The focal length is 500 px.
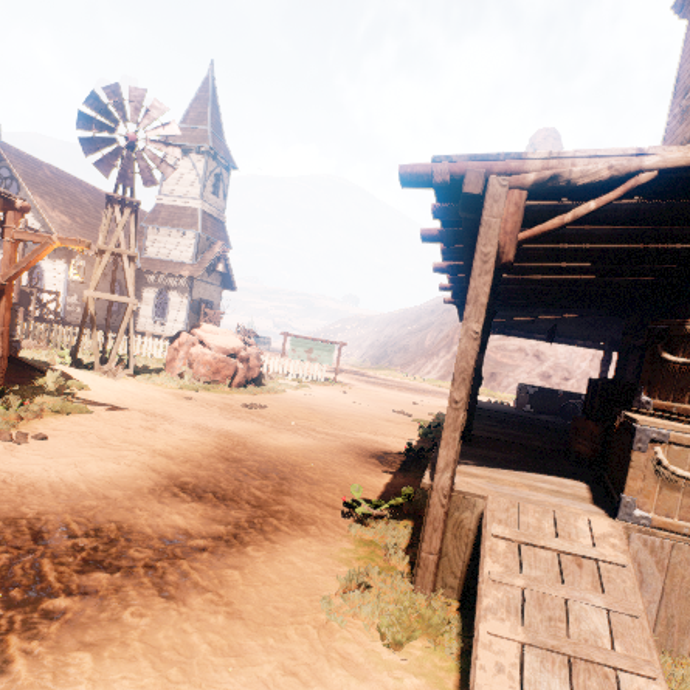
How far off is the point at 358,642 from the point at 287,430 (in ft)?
25.9

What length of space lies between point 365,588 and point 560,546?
5.33ft

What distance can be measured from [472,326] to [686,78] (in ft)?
41.0

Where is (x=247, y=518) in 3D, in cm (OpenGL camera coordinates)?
(-106, -191, -529)

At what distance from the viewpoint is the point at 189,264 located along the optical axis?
33774 mm

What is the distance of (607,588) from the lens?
10.6 ft

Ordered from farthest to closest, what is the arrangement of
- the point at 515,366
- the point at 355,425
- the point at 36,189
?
the point at 515,366 > the point at 36,189 > the point at 355,425

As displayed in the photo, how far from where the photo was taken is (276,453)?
28.2 ft

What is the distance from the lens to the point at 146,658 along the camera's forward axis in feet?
9.25

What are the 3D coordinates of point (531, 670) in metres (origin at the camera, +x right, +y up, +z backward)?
(1.07, -1.87, -2.65)

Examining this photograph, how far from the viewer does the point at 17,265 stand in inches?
345

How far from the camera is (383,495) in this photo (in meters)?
7.01

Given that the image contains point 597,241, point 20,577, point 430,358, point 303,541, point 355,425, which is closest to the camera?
point 20,577

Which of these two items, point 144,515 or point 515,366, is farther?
point 515,366

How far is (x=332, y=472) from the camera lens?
25.8 ft

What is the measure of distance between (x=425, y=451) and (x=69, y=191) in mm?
31774

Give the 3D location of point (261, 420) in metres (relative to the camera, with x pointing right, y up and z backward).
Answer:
(-1.95, -1.84, -11.66)

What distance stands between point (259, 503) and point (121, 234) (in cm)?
1216

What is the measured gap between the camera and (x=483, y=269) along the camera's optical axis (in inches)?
158

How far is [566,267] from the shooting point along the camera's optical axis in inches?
302

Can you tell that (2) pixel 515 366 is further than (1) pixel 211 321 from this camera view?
Yes

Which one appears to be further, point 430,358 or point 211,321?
point 430,358

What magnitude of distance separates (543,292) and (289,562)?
24.4 ft
